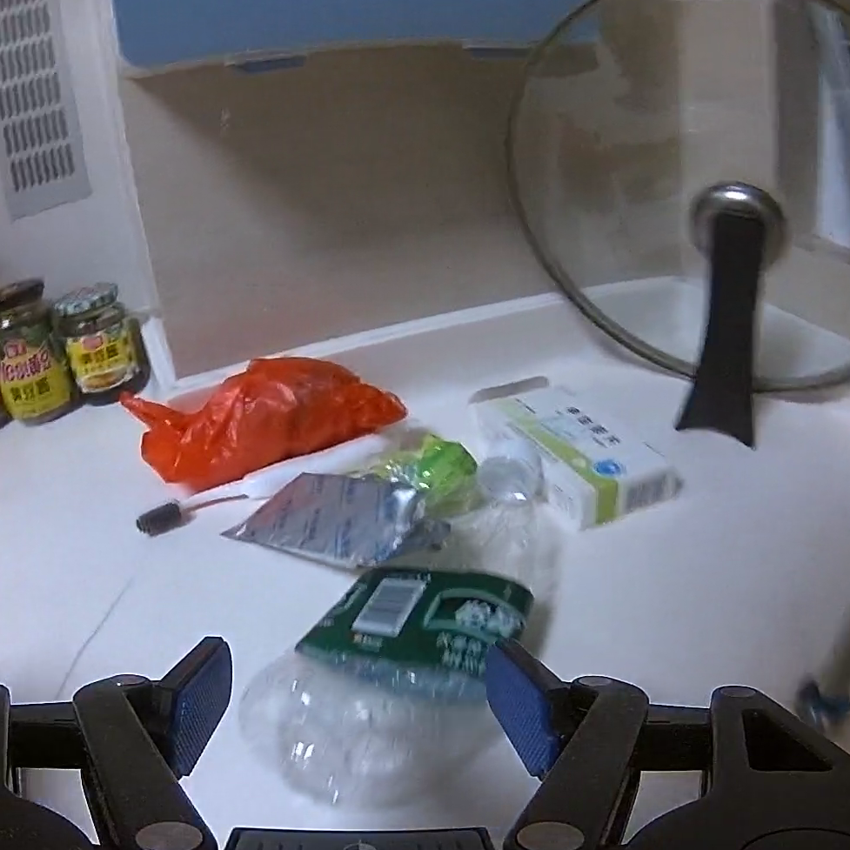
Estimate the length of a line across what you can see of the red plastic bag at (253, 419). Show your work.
True size: about 15.5 cm
Endpoints: (139, 449), (378, 387)
Apparent size = sqrt((378 - 139)^2 + (449 - 387)^2) = 247 px
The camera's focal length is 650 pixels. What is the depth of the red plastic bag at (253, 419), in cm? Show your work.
Depth = focal length * true size / apparent size = 650 * 15.5 / 247 = 40.8 cm
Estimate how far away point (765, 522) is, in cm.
31.9
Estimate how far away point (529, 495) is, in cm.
35.6
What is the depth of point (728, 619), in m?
0.268
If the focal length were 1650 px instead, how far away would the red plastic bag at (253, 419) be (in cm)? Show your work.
Depth = focal length * true size / apparent size = 1650 * 15.5 / 247 = 103.5 cm
